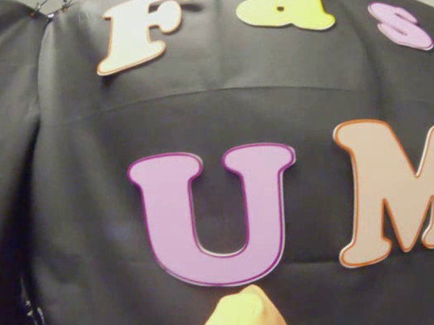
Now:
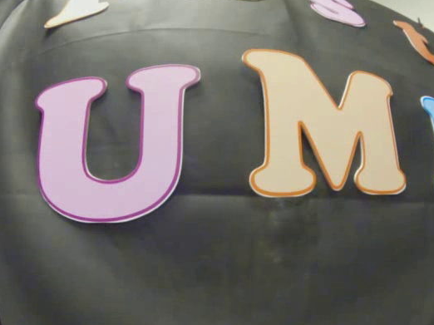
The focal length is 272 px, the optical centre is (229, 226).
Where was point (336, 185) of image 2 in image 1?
[406, 248]
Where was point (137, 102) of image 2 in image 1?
[237, 184]
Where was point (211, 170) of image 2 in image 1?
[307, 246]
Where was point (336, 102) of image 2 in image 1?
[415, 169]
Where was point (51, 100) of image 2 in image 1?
[146, 176]
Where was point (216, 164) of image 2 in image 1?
[311, 240]
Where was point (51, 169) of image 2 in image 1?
[165, 245]
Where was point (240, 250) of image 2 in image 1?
[328, 303]
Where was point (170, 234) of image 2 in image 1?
[275, 295]
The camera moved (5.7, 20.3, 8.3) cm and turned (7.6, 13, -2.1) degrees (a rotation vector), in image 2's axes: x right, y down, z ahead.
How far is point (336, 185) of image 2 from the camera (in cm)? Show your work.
Match in image 1: (406, 248)
Lens distortion: too large to triangulate
Estimated depth ≈ 43.0 cm
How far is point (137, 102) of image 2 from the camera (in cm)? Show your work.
Match in image 1: (237, 184)
Lens distortion: too large to triangulate
Estimated depth ≈ 38.7 cm
